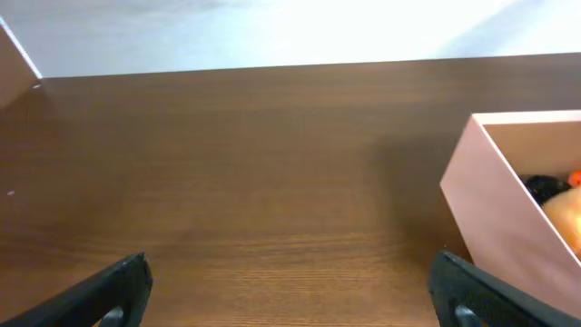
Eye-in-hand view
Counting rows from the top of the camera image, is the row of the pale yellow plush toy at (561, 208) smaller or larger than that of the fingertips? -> The row number is smaller for the pale yellow plush toy at (561, 208).
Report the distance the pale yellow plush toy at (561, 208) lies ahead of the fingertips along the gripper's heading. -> Close to 14.3 centimetres.
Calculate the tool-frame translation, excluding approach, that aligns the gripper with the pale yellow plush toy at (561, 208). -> Shift 23.7 centimetres right and 7.5 centimetres down.
